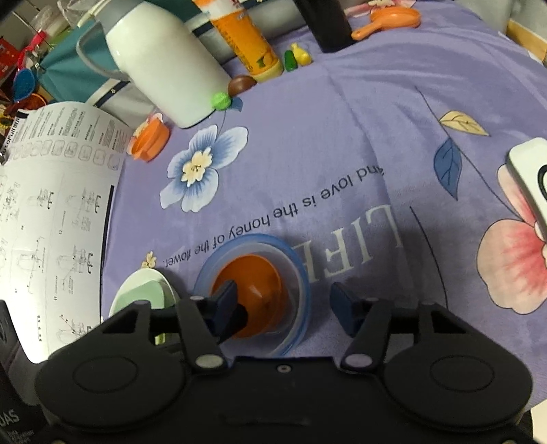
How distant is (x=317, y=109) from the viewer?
29.7 cm

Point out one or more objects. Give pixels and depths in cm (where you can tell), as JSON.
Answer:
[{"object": "instruction sheet", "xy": [50, 211]}, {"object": "orange toy pan", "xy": [390, 21], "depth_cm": 29.3}, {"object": "plate", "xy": [301, 272]}, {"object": "bowl", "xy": [256, 283]}, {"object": "white thermos", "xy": [160, 61], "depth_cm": 31.9}, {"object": "orange bottle", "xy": [247, 44], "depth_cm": 31.4}]

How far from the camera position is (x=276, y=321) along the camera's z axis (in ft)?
0.496

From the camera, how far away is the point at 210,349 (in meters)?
0.061

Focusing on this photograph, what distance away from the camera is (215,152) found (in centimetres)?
36.0

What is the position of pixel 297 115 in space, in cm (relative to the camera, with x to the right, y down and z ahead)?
(1.9, -14.4, 30.8)

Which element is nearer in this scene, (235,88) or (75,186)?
(235,88)

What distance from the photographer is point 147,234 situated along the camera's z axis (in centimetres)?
36.1

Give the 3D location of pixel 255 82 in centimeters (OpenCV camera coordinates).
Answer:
(-4.8, -25.4, 39.8)

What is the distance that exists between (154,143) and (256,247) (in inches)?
16.05

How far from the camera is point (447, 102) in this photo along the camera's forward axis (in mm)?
208

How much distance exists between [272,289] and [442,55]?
0.357 m

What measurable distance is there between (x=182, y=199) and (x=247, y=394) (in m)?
0.341

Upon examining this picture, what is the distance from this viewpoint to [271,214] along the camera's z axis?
259 mm

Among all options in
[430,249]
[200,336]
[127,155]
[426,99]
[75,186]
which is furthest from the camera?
[127,155]

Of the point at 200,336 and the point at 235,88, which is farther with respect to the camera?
the point at 235,88

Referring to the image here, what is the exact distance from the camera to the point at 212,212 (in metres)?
0.304

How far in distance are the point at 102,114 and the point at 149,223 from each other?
1.423ft
